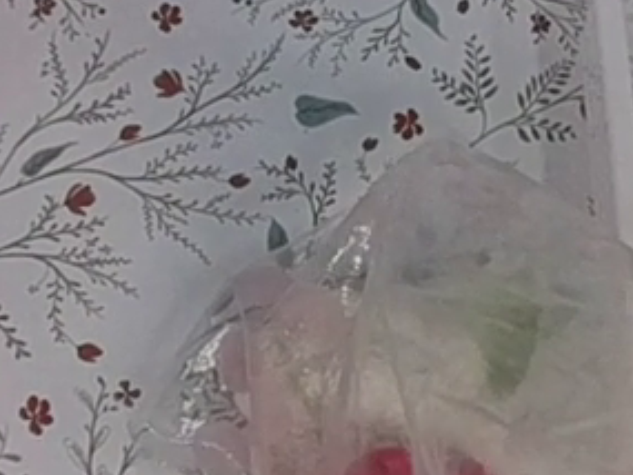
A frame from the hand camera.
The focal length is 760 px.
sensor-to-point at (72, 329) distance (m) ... 0.349
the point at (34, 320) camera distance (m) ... 0.348
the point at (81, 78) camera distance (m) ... 0.380
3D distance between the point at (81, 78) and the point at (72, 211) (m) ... 0.071
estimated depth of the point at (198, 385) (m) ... 0.348
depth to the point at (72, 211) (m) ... 0.362
